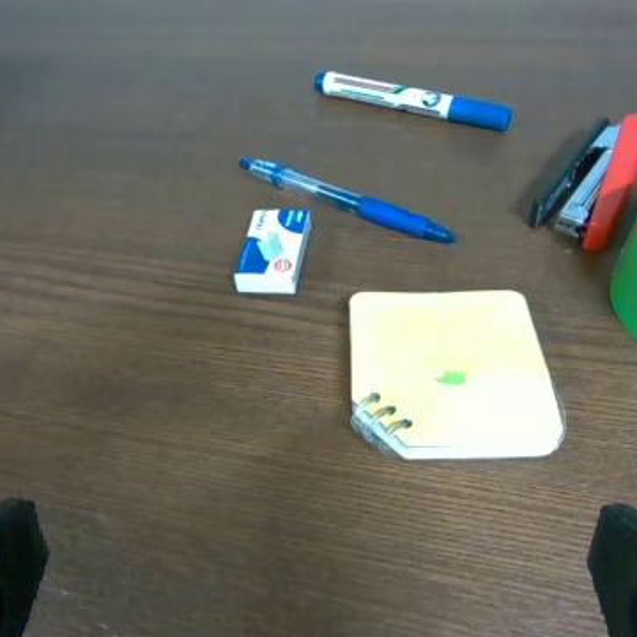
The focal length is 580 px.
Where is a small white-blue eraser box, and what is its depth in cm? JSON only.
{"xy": [273, 250], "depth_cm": 29.4}
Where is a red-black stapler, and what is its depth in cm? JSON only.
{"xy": [590, 177], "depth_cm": 30.7}
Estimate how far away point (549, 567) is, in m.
0.201
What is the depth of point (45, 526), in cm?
22.5
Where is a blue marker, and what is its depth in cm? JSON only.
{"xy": [413, 99], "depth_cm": 38.5}
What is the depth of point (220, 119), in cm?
41.2
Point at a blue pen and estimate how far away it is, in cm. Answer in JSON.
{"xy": [345, 199], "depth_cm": 33.0}
